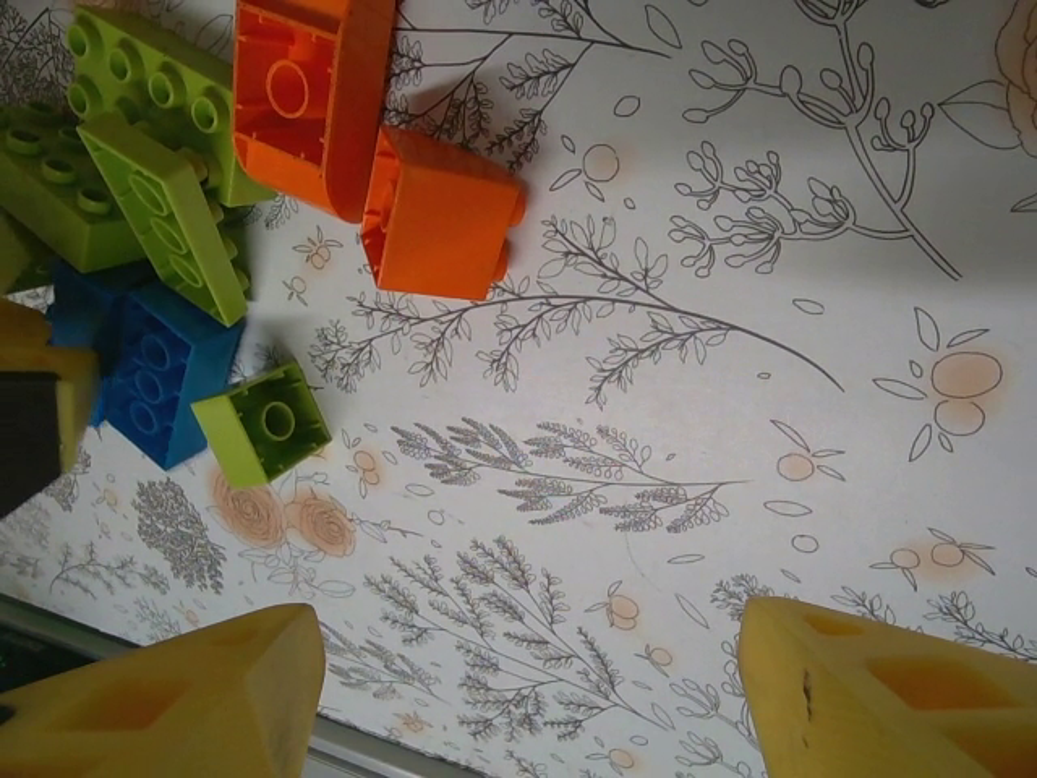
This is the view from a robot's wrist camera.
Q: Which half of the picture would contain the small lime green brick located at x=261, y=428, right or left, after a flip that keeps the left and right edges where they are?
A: left
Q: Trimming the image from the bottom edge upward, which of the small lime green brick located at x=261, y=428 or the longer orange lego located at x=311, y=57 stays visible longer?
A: the longer orange lego
